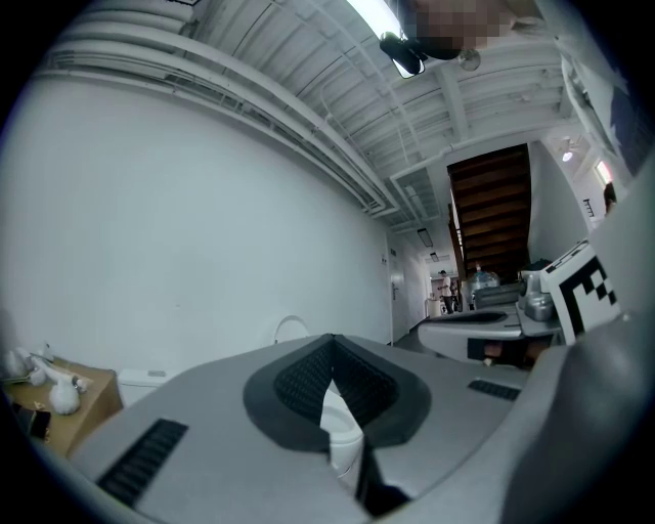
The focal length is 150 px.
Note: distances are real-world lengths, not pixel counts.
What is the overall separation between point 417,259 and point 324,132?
4884mm

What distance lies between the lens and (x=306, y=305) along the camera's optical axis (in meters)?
1.259

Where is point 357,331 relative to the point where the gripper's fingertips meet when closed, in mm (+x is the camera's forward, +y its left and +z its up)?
(1619, -332, -780)

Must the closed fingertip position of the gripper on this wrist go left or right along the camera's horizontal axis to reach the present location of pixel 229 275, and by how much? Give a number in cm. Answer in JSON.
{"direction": "left", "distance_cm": 62.5}

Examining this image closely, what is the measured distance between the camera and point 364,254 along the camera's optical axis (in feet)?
7.123

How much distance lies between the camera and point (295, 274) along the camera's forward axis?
1234 mm

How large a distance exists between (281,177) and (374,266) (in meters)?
1.742

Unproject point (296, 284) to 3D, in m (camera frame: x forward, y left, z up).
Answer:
(1.228, 0.266, -0.186)

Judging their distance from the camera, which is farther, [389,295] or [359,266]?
[389,295]

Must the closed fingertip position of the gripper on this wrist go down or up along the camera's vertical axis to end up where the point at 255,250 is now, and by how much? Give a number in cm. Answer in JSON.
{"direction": "up", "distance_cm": 13.0}

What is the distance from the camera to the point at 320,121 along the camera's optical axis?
1.045 m

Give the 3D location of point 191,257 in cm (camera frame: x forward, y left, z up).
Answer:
(70.9, 77.9, 2.1)

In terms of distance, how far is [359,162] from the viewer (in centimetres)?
148.9

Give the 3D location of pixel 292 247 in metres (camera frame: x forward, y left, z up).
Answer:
(1.260, 0.306, 0.116)

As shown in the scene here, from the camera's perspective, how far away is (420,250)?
4.680 m

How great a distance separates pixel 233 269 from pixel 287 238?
1.622 feet

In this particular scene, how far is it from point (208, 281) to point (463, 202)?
10.057ft

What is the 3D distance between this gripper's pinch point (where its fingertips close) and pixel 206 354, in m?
1.011

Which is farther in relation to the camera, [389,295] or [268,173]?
[389,295]

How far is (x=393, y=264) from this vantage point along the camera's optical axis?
299.8cm

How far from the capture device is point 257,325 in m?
0.926

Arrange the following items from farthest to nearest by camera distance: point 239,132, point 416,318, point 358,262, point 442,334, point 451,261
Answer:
1. point 451,261
2. point 416,318
3. point 358,262
4. point 239,132
5. point 442,334

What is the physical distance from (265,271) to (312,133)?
1.278m

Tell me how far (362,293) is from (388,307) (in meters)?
0.870

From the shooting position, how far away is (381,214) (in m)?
2.472

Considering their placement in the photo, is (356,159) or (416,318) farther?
(416,318)

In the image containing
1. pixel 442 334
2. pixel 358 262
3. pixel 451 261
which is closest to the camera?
pixel 442 334
